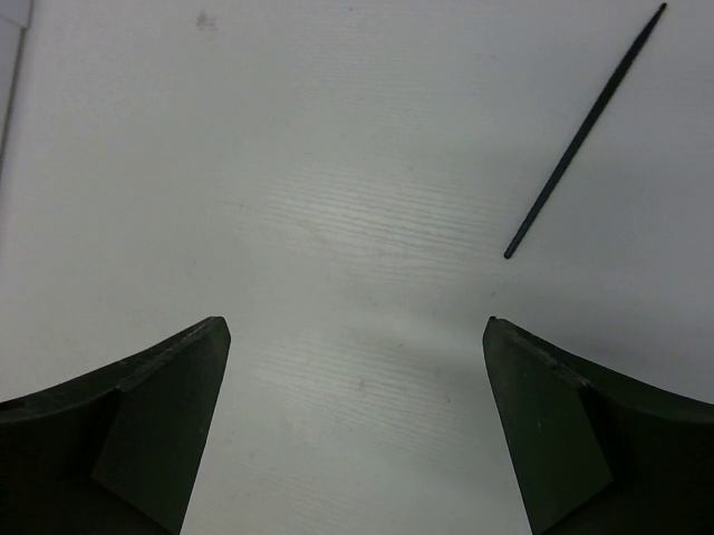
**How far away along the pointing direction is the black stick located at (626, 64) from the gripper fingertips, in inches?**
6.3 inches

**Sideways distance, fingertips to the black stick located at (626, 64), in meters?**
right 0.149 meters

